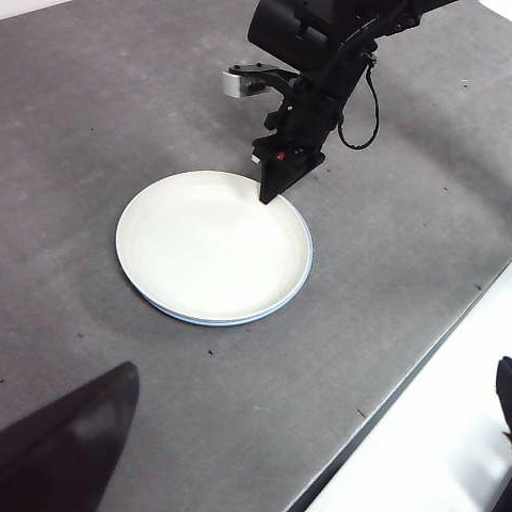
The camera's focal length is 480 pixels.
With respect to the fingers, the white plate at pixel [216, 256] is located on the left.
The approach depth from the fingertips to the white plate at pixel [216, 256] is about 39.2 cm.
